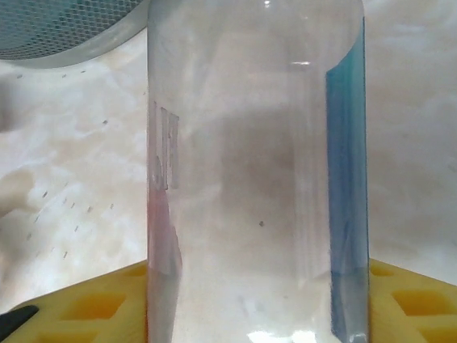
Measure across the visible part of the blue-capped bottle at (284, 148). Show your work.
Physical size ≈ 11.4 cm
Opposite edges: (148, 148), (365, 148)
Apparent size = 365 - 148 = 217 px
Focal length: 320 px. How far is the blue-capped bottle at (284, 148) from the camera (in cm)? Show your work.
Depth = focal length * physical size / apparent size = 320 * 11.4 / 217 = 16.8 cm
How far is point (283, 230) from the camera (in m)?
0.154
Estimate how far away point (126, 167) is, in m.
0.177
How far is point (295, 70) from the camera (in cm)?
16.2
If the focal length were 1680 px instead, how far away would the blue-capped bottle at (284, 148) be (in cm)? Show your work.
Depth = focal length * physical size / apparent size = 1680 * 11.4 / 217 = 88.3 cm
